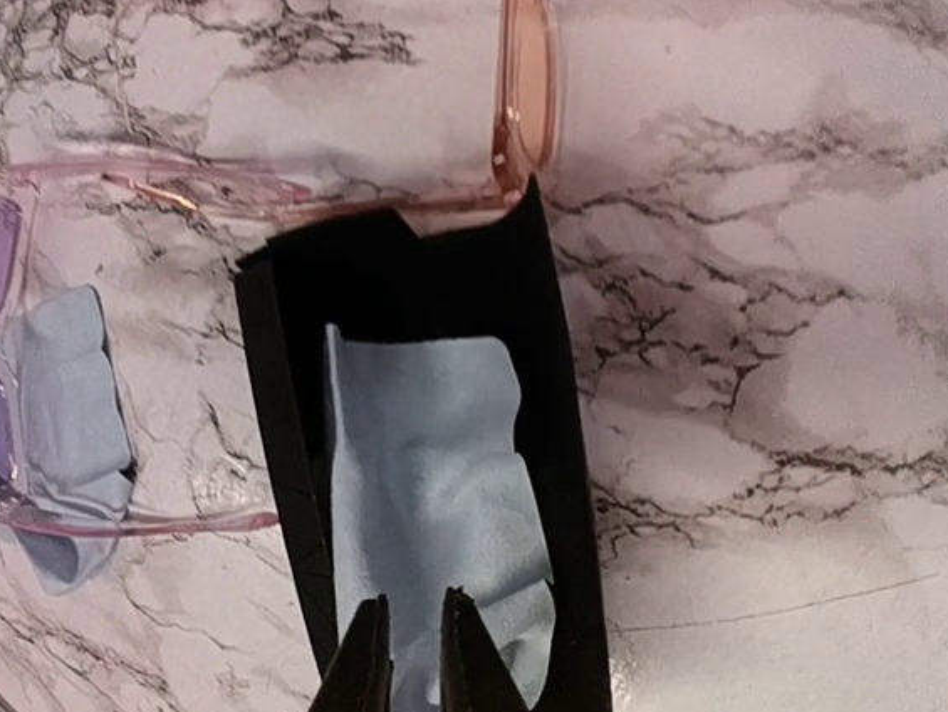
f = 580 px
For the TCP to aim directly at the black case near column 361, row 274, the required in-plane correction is 0.014 meters to the left and 0.032 meters up.
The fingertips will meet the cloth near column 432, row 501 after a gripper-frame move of 0.005 meters to the right, 0.022 meters down and 0.057 meters forward.
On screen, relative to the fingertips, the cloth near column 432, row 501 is higher.
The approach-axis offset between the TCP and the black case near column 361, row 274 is 0.087 meters.
